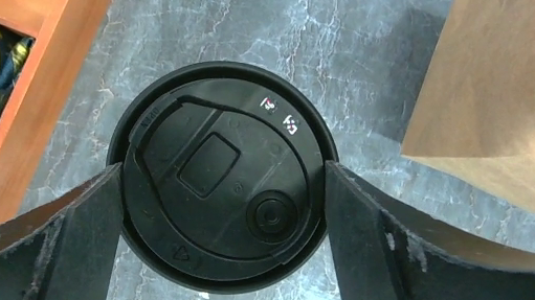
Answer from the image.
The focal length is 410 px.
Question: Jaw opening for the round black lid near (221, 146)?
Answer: I'd say 78 mm.

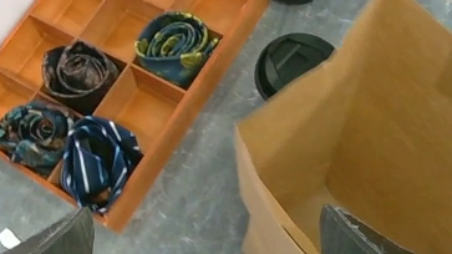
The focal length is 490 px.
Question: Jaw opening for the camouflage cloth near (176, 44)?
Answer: I'd say 81 mm.

